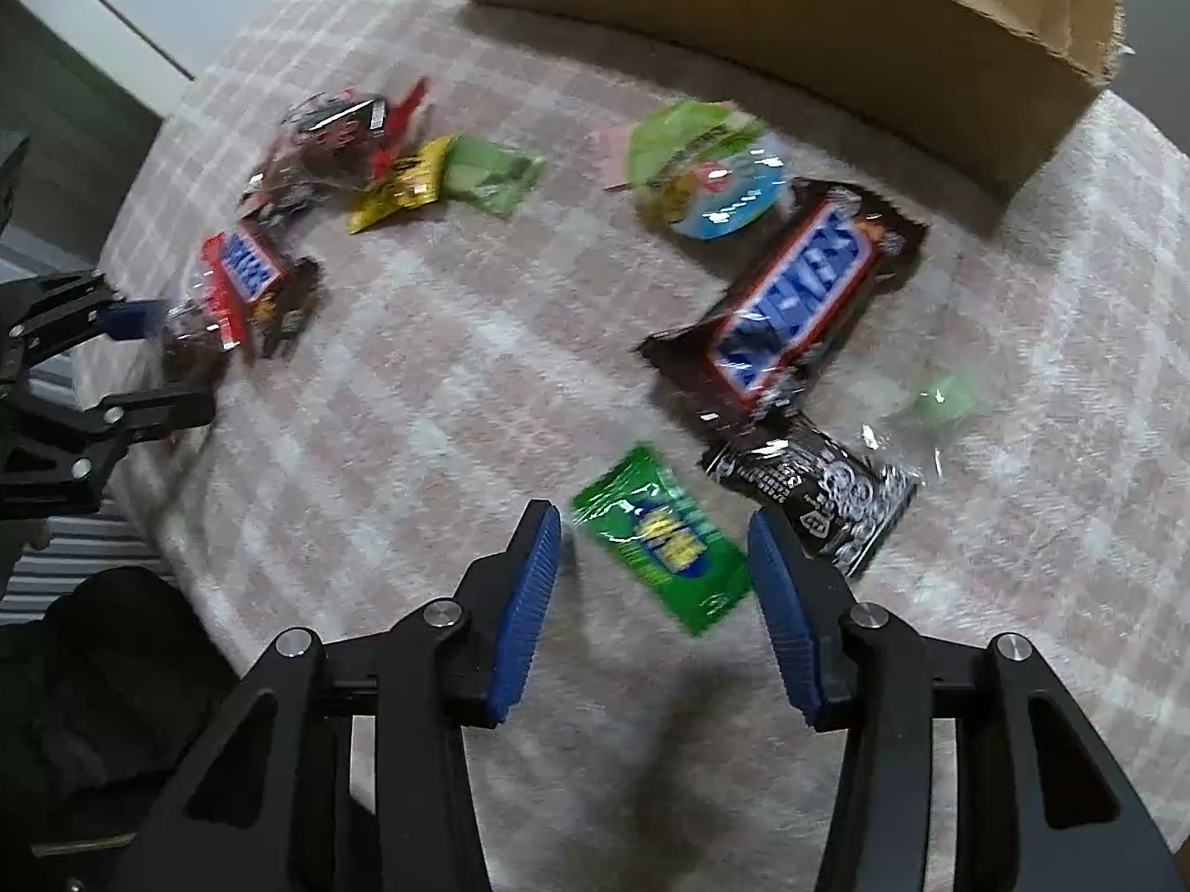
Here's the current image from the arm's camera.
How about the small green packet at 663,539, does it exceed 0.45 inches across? Yep
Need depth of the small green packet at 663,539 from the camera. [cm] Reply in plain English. From where the picture was taken, the small green packet at 663,539 is about 12.2 centimetres away.
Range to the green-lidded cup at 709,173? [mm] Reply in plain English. Looking through the camera, the green-lidded cup at 709,173 is about 126 millimetres away.
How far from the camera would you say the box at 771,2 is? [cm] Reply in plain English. The depth of the box at 771,2 is 11.4 centimetres.
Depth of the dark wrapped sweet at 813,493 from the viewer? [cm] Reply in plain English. The distance between the lens and the dark wrapped sweet at 813,493 is 11.5 centimetres.
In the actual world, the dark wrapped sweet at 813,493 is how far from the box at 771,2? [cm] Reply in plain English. The real-world distance between the dark wrapped sweet at 813,493 and the box at 771,2 is approximately 13.6 centimetres.
